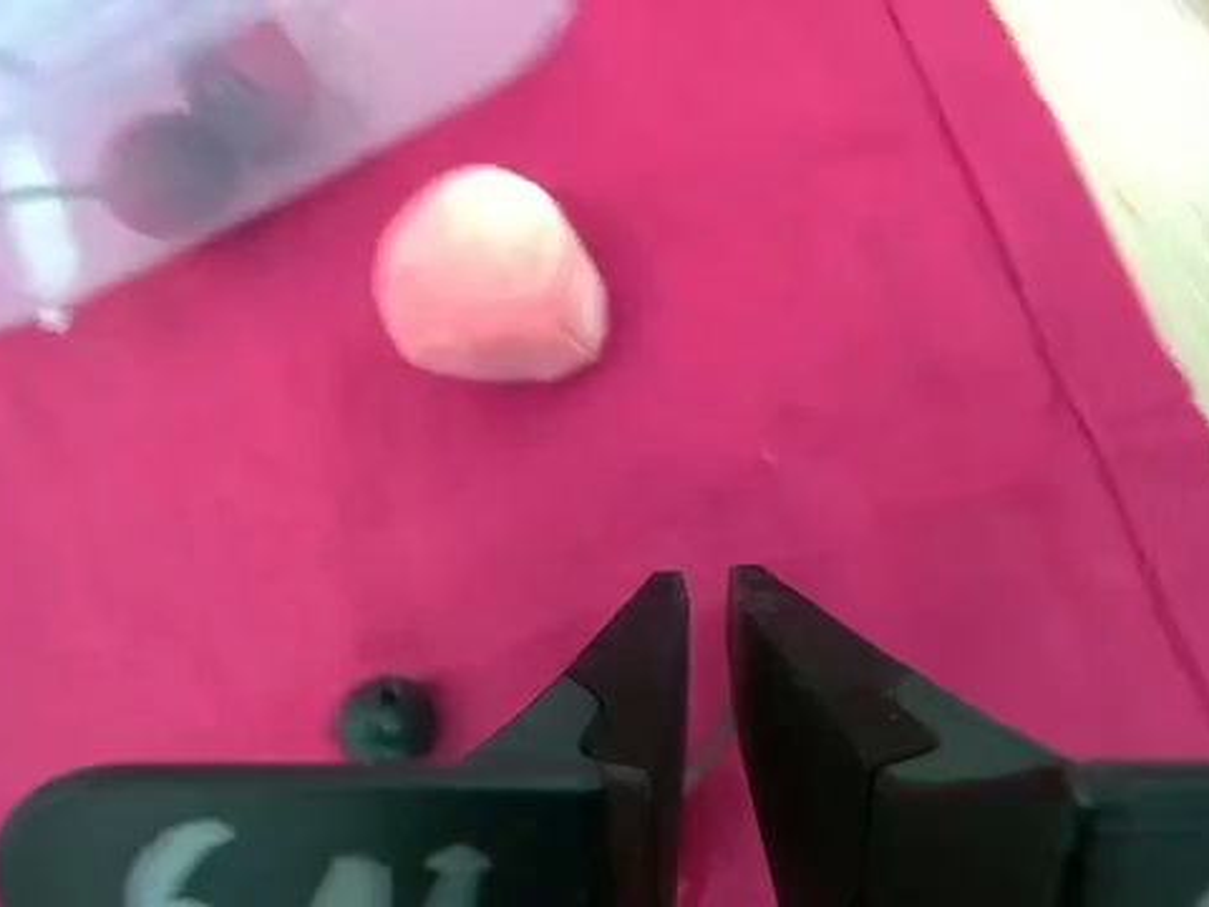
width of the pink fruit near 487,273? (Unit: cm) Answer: 3.2
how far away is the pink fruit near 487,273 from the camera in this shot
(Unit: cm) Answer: 11.0
